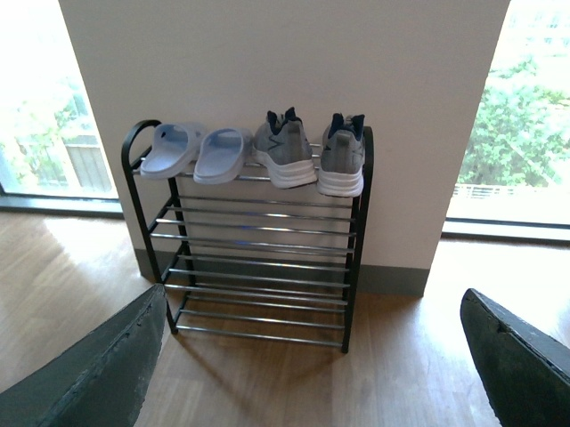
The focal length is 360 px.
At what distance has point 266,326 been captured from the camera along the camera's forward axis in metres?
0.999

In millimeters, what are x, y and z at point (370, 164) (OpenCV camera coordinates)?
(152, -96, 637)

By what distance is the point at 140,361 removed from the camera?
0.083m

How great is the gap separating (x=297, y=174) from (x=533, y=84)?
0.881 metres

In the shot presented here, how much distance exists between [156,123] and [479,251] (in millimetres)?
1164

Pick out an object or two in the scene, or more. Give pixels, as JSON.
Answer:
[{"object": "shoe rack", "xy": [258, 258]}]

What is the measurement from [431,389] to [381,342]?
160 millimetres

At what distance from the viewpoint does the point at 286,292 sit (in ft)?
3.316

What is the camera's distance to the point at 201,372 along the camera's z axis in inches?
35.10

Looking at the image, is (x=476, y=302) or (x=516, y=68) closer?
(x=476, y=302)

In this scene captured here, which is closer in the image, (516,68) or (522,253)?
(516,68)

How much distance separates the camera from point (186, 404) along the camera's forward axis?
2.715 feet

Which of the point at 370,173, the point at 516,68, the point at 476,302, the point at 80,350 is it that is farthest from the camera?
the point at 516,68

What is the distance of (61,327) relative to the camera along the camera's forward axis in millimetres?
1035

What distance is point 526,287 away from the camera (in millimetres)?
1150

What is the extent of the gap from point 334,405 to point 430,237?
485 mm

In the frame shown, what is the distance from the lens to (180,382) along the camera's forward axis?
2.849 ft

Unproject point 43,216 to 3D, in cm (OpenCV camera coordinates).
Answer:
(-104.2, -0.5, 151.3)
